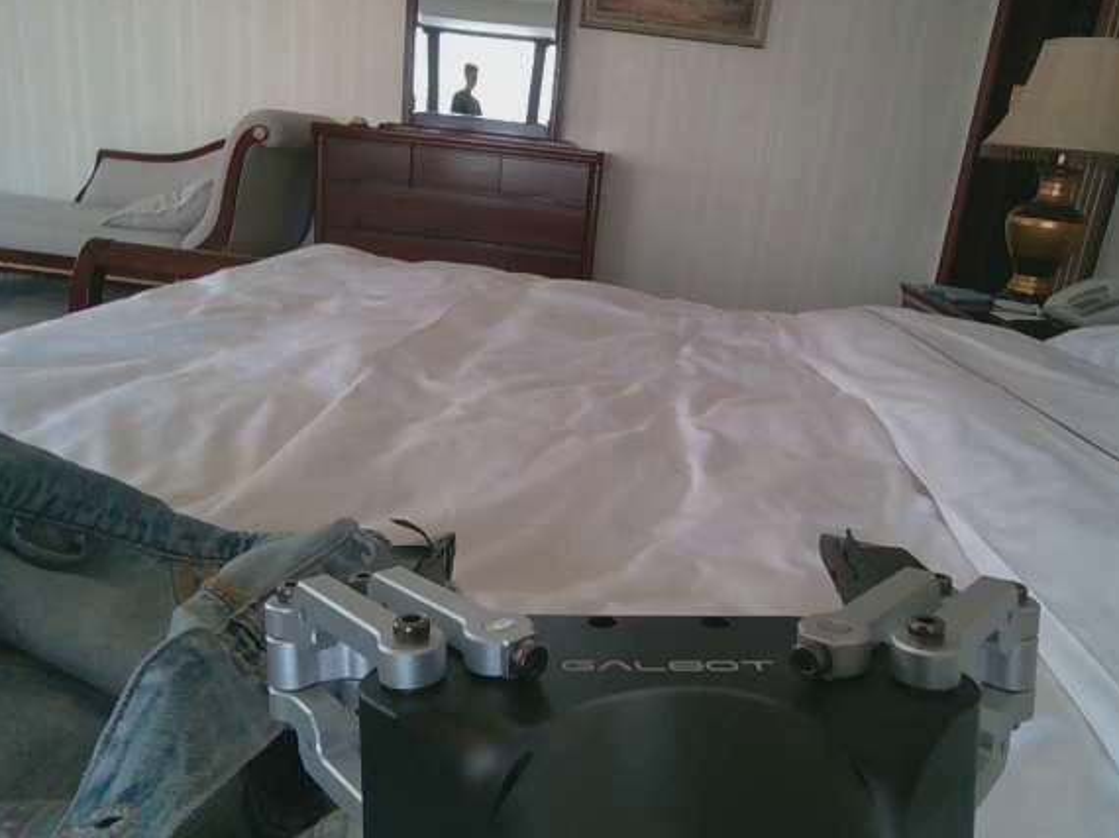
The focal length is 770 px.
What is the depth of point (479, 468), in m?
0.681
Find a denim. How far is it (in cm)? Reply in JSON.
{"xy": [156, 715], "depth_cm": 21.5}
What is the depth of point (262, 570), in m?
0.354
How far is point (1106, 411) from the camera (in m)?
0.867
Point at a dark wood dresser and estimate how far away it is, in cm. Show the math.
Position in the image: (413, 195)
Endpoints: (316, 184), (596, 213)
Span in pixels = sqrt((596 - 316)**2 + (213 - 184)**2) = 281 px
Real span ~ 113.1 cm
Distance = focal length * real span / span in pixels = 770 * 113.1 / 281 = 309.9 cm
